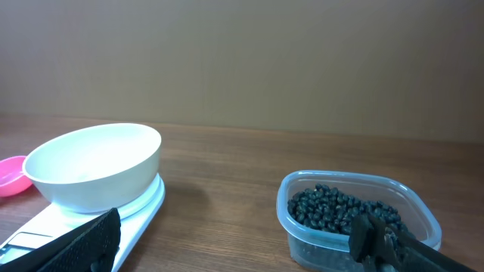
### Camera distance of the bowl @ [91, 169] in centimetres? Just the number.
38.9

### How much reach is still needed along the approach axis to get level with the white scale @ [56, 221] in centimetres? Just the number.
16.8

### How far is the bowl @ [91, 169] laterally from where the fingertips are in centimetres?
left by 23.7

### Sideways move to line up with the white scale @ [56, 221], please. In centimetres, please.
left by 24.1

